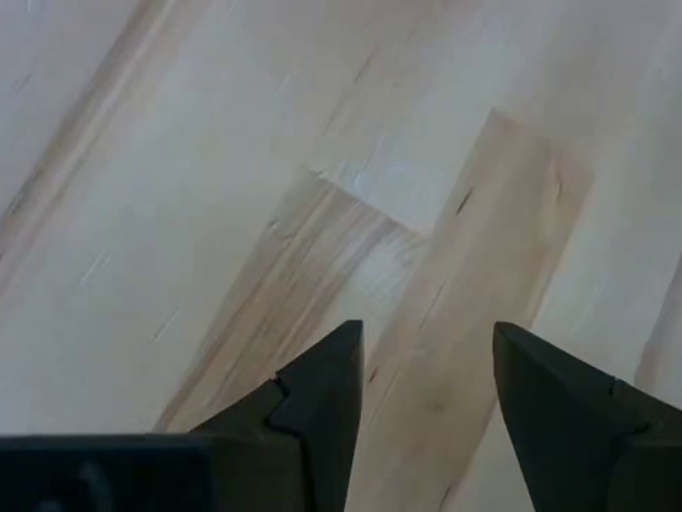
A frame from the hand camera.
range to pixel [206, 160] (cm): 12.8
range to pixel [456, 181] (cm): 14.1
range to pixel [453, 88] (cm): 14.3
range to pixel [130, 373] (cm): 12.2
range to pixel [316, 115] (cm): 13.5
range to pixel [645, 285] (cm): 15.2
